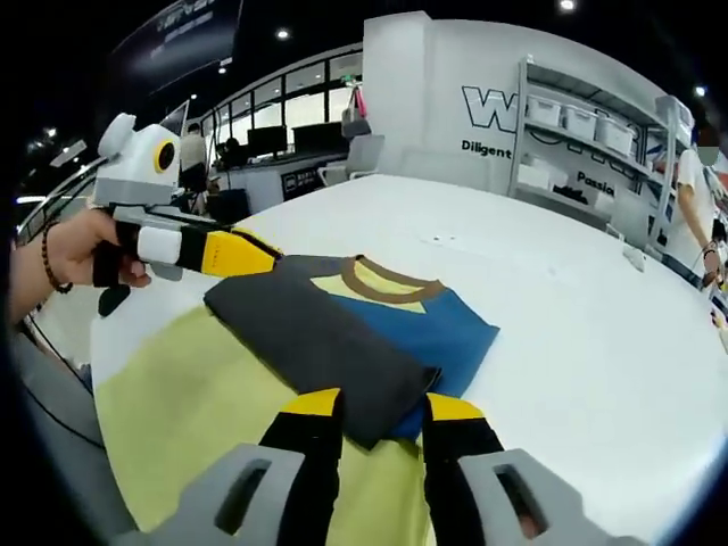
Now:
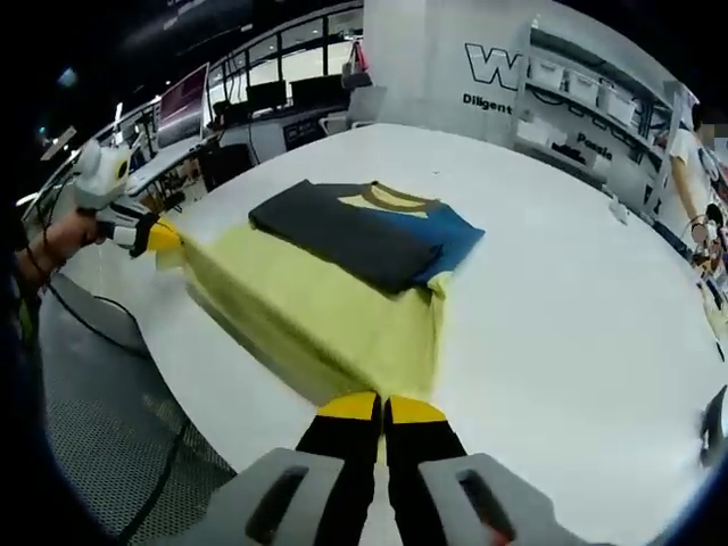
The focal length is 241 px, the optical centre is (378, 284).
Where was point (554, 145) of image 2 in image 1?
[555, 187]
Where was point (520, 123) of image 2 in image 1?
[520, 167]
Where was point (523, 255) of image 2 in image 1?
[549, 356]
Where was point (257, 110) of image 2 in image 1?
[258, 155]
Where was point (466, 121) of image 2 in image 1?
[466, 168]
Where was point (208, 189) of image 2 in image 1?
hidden
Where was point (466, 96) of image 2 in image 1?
[465, 142]
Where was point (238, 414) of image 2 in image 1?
out of view
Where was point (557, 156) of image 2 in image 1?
[559, 199]
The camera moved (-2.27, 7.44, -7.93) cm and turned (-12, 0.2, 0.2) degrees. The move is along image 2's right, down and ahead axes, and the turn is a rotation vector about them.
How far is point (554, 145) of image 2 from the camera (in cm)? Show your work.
In image 1: (555, 187)
Lens distortion: too large to triangulate
Depth by eye ~ 136.7 cm
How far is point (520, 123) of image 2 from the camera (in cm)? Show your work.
In image 1: (520, 167)
Lens distortion: too large to triangulate
Depth by eye ~ 132.9 cm
